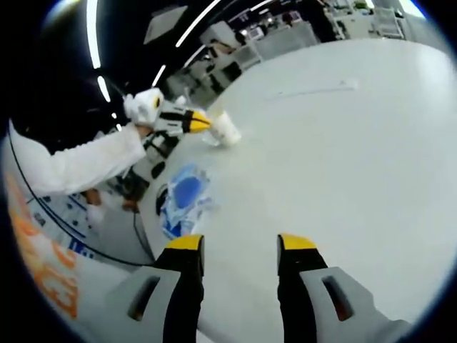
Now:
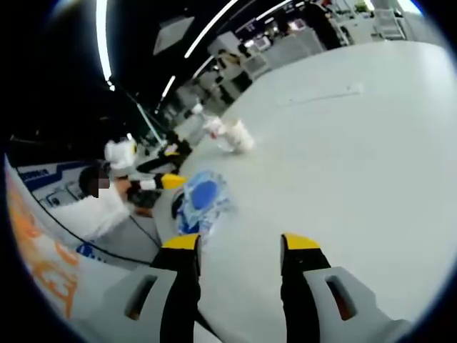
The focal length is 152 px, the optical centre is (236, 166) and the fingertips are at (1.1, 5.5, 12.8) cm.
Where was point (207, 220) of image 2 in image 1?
[189, 220]
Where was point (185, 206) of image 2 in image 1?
[168, 204]
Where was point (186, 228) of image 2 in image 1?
[169, 228]
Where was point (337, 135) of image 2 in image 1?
[328, 132]
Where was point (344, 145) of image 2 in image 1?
[336, 144]
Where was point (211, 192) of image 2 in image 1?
[194, 190]
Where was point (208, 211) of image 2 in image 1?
[190, 210]
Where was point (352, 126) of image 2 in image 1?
[345, 123]
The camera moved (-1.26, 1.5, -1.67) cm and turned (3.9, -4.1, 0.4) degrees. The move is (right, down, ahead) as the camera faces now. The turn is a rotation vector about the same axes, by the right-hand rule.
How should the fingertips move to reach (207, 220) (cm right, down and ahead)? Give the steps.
In image 1: (189, 220)
Lens distortion: too large to triangulate
Depth ≈ 27.7 cm
Right of the camera ≈ -5.6 cm
Down from the camera ≈ 10.5 cm
From the fingertips = (right, down, depth) − fingertips = (-5.6, 10.5, 27.7) − (1.1, 5.5, 12.8) = (-6.7, 5.0, 14.9) cm
Between the fingers? no
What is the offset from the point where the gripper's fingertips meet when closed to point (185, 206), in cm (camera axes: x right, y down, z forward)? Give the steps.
In image 1: (168, 204)
Lens distortion: small
Without the rotation = (168, 204) rotated by (-3.9, 4.1, -0.4) degrees = (180, 214)
Parallax in y = 214 − 206 = 8 px, too small to triangulate
Depth ≈ 35.0 cm
Right of the camera ≈ -12.7 cm
Down from the camera ≈ 9.9 cm
From the fingertips = (right, down, depth) − fingertips = (-12.7, 9.9, 35.0) − (1.1, 5.5, 12.8) = (-13.8, 4.4, 22.2) cm
Between the fingers? no
